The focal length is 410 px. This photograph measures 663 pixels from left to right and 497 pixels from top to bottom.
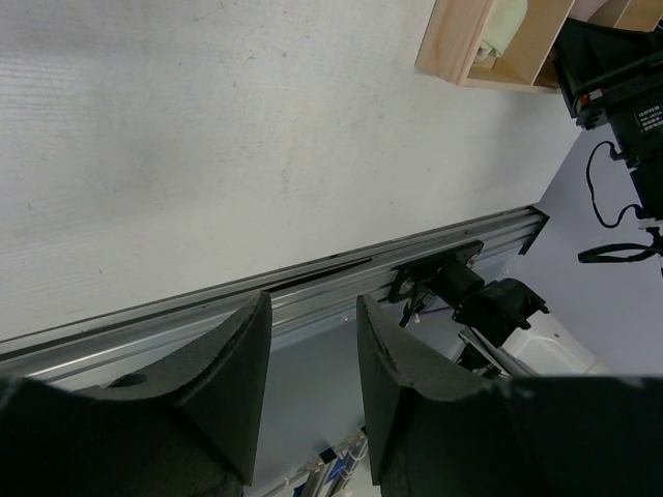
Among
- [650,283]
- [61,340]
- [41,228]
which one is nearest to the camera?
[41,228]

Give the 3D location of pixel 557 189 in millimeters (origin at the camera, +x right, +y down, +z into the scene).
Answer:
(433, -120, 766)

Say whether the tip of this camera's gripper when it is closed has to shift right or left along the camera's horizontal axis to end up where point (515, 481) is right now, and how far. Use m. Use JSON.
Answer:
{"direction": "right", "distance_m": 0.019}

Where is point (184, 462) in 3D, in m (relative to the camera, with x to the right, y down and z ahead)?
(-0.022, 0.032, 0.062)

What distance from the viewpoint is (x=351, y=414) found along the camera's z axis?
81.3 centimetres

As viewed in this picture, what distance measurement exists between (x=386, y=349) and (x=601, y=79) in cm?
37.9

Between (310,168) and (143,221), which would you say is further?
(310,168)

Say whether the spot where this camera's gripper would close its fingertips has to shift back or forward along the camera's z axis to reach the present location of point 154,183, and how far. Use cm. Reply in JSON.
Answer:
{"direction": "forward", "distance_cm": 12.0}

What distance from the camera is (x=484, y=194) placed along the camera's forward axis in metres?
0.576

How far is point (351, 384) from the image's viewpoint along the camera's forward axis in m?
0.712

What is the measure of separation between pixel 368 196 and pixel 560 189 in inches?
20.91

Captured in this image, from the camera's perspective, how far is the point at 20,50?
0.189m

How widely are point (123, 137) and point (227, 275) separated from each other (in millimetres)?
155

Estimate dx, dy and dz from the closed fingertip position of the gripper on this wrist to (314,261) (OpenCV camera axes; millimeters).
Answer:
(-11, -8, 280)

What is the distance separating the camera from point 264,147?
0.305 metres

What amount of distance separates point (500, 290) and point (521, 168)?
0.631 feet

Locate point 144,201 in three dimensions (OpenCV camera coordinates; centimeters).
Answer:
(-12.4, -3.5, 27.2)

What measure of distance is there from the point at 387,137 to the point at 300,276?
0.553 ft

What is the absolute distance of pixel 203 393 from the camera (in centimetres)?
6.9

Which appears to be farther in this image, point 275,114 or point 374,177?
point 374,177

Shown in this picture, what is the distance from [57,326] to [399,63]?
0.331m

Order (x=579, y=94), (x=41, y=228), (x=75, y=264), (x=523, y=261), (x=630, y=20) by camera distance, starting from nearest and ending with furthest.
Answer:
(x=41, y=228)
(x=75, y=264)
(x=579, y=94)
(x=630, y=20)
(x=523, y=261)

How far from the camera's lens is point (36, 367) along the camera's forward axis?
0.301m

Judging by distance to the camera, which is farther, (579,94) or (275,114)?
(579,94)

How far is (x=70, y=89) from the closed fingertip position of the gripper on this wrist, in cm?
17.6

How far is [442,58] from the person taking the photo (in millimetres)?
324

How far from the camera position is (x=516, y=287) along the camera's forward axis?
54.3 centimetres
